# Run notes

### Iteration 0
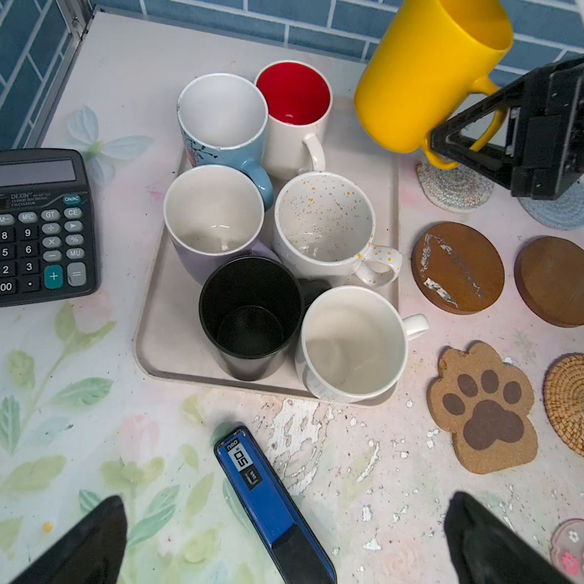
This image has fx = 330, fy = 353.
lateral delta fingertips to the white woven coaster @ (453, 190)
It's 22.6 centimetres to the right.

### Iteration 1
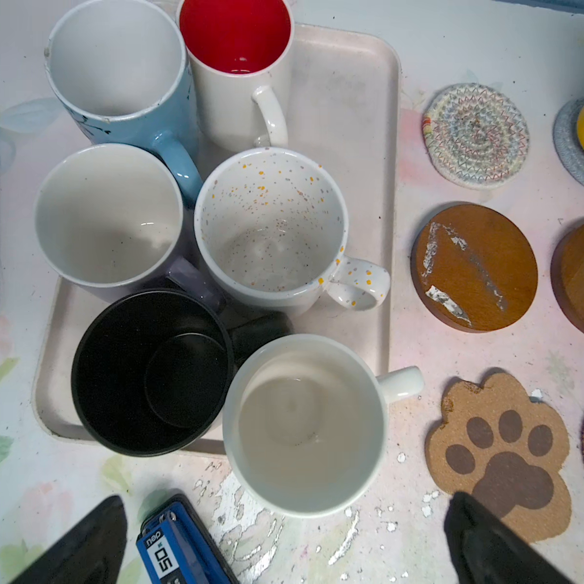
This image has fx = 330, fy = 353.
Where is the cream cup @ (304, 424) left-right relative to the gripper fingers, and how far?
Close to 1.8 centimetres to the right.

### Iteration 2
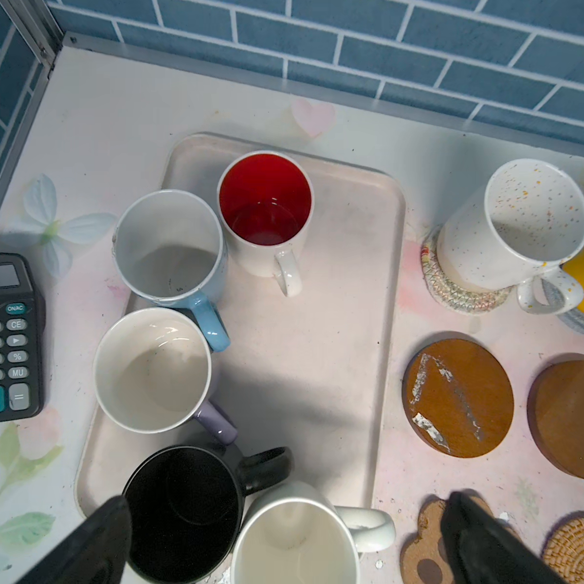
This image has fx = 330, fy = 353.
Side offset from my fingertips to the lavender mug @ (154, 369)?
About 12.6 centimetres to the left, I think.
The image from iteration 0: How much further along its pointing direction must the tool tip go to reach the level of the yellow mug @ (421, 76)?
Close to 22.1 centimetres.
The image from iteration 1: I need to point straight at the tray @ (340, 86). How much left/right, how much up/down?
6.0 centimetres to the right and 13.5 centimetres up in the gripper's own frame.
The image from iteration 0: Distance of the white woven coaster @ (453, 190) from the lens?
Looks like 42.7 centimetres.
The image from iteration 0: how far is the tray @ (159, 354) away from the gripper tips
27.1 centimetres, roughly.
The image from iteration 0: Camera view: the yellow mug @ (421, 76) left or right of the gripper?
Right, that's it.
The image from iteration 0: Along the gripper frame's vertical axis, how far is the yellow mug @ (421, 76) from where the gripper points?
Roughly 12.7 centimetres up.
